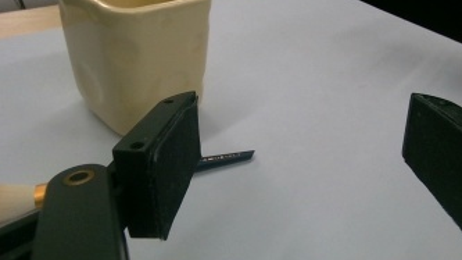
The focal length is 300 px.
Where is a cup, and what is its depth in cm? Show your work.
Location: (158, 61)
Edges: (69, 54), (208, 29)
Span in the image = sqrt((208 - 69)**2 + (54 - 29)**2) = 141 px
Real span ~ 10.3 cm
Depth = focal length * real span / span in the image = 300 * 10.3 / 141 = 21.9 cm
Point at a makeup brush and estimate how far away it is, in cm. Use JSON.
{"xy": [7, 200], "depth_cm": 17.8}
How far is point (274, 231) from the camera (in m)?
0.21
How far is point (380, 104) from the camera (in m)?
0.36
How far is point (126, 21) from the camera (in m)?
0.17
